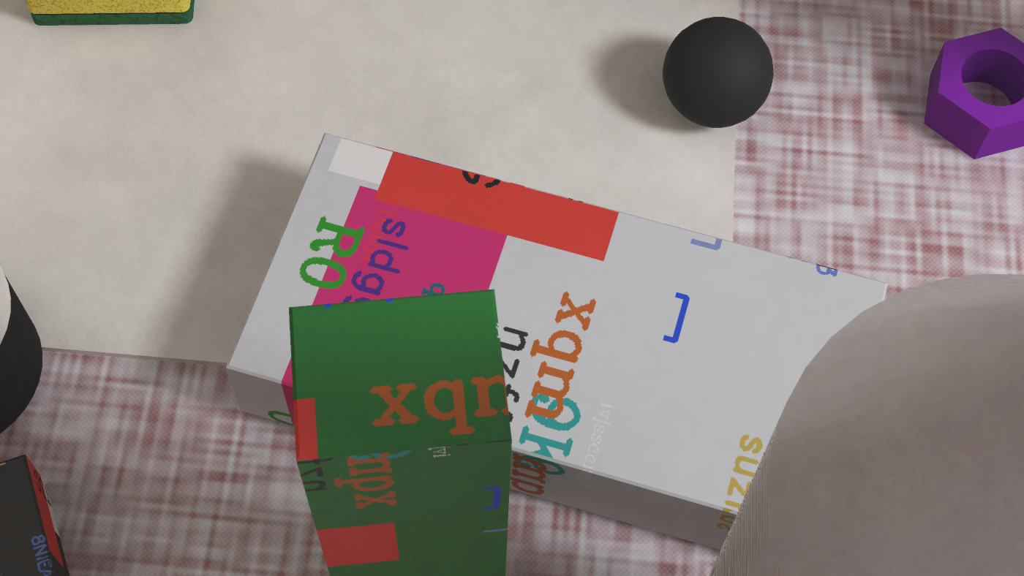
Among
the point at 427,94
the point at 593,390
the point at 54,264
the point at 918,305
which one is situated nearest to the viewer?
the point at 918,305

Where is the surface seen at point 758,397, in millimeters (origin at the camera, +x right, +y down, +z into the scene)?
(75, 33, 479)

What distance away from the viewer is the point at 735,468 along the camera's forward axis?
1.538ft

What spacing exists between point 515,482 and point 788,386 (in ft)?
0.29

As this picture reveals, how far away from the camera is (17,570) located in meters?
0.46

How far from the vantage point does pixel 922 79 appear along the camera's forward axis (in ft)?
1.90

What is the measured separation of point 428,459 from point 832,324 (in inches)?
8.22

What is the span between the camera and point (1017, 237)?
21.68 inches

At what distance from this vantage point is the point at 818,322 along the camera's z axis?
0.49 m

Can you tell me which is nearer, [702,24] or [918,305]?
[918,305]

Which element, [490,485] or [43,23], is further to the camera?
[43,23]

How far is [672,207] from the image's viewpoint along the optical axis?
0.55m

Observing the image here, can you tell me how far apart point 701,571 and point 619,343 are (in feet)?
0.25

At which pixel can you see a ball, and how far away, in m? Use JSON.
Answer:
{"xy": [717, 72], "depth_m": 0.534}

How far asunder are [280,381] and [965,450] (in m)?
0.29

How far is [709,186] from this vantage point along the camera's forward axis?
1.820 feet

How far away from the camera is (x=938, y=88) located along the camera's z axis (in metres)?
0.55

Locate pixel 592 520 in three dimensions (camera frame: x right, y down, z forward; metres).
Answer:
(0.025, 0.074, 0.501)
